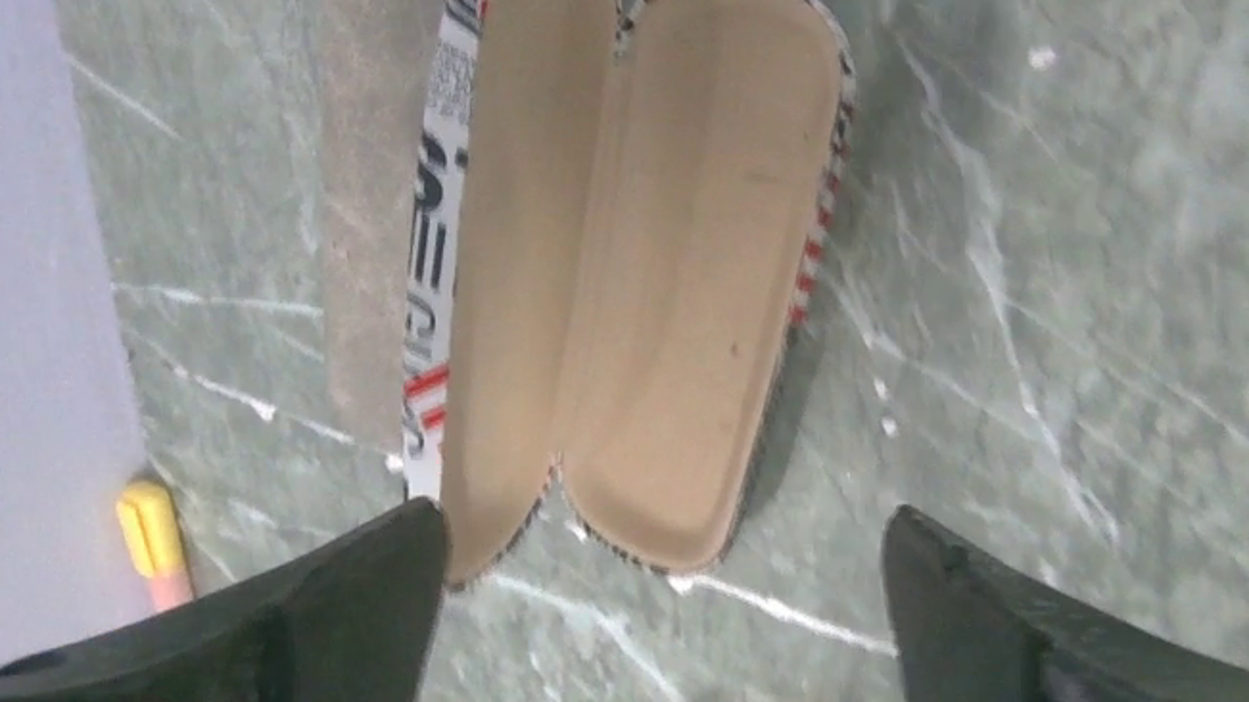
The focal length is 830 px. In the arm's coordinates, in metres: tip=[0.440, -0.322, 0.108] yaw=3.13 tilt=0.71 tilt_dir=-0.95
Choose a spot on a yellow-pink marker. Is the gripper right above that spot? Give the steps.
Yellow-pink marker: at (144, 509)
Going straight down, the gripper lands at: (824, 388)
Offset right in the picture ≈ -0.330 m
Offset up in the picture ≈ -0.105 m
Picture right, in the arm's axes = (cos(yaw), sin(yaw)) = (cos(3.13), sin(3.13)) = (-1.000, 0.012)
Picture up, in the arm's axes = (-sin(yaw), cos(yaw)) = (-0.012, -1.000)
Move = offset right * picture right + offset up * picture up = -0.330 * (-1.000, 0.012) + (-0.105) * (-0.012, -1.000) = (0.331, 0.101) m
New position = tip + move = (0.440, -0.322) + (0.331, 0.101) = (0.771, -0.221) m
Length of the move = sqrt(0.331^2 + 0.101^2) = 0.346 m
Lined up (within 0.02 m)? 0.346 >= 0.02, so no
